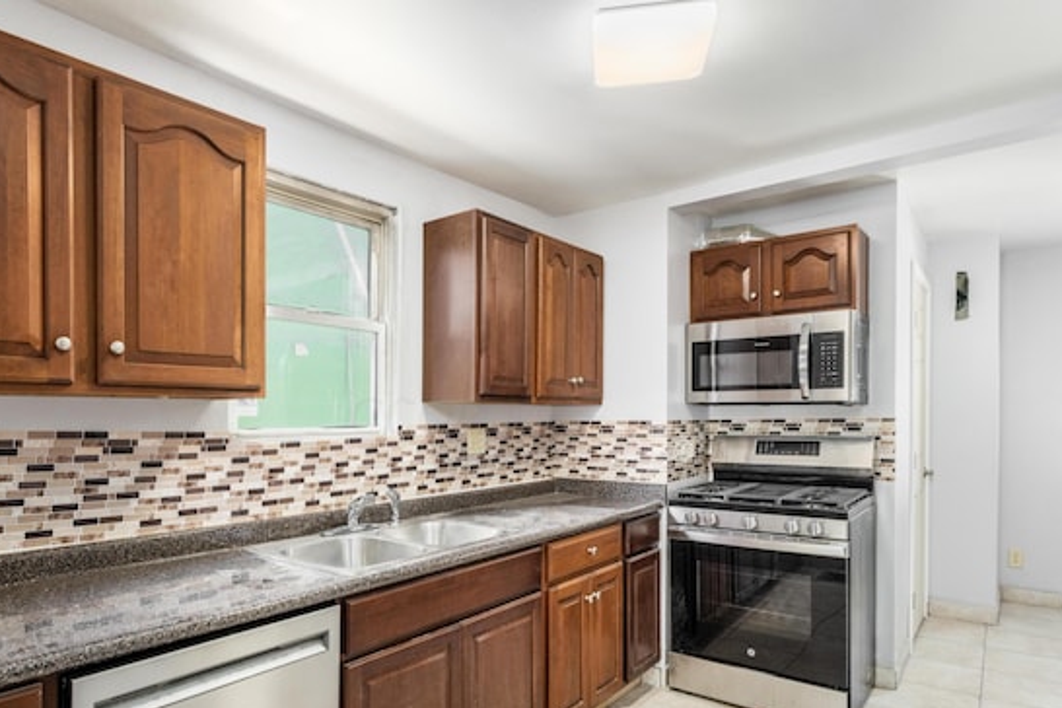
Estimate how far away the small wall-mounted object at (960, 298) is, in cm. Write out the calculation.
Opposite edges: (961, 270), (961, 320)
Physical span ≈ 30.5 cm
Span in pixels = 320 − 270 = 50 px
Focal length ≈ 660 px
Distance from the camera = focal length × physical span / span in pixels = 660 × 30.5 / 50 = 402.6 cm
